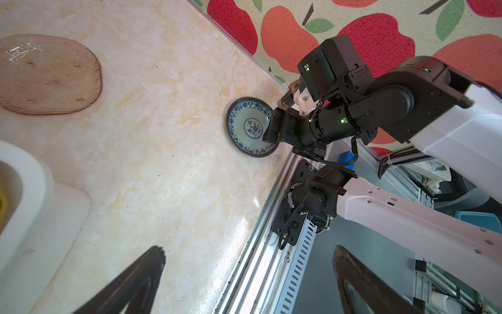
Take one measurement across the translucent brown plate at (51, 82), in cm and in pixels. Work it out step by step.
Physical size ≈ 13.7 cm
Edge pixels: (51, 36), (51, 114)
Size in pixels = 114 - 36 = 78 px
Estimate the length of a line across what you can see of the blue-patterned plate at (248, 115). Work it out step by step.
Physical size ≈ 14.5 cm
Edge pixels: (246, 97), (254, 156)
Size in pixels = sqrt((254 - 246)^2 + (156 - 97)^2) = 60 px
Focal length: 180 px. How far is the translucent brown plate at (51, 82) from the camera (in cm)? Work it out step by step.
Distance from the camera = focal length * physical size / size in pixels = 180 * 13.7 / 78 = 31.6 cm
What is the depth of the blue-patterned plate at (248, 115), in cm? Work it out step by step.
Distance from the camera = focal length * physical size / size in pixels = 180 * 14.5 / 60 = 43.5 cm
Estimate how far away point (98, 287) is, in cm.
27.2
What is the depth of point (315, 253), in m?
0.429
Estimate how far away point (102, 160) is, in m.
0.315
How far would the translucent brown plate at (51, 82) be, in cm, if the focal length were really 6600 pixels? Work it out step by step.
Distance from the camera = focal length * physical size / size in pixels = 6600 * 13.7 / 78 = 1159.2 cm
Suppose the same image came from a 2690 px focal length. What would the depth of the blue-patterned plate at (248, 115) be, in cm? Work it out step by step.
Distance from the camera = focal length * physical size / size in pixels = 2690 * 14.5 / 60 = 650.1 cm
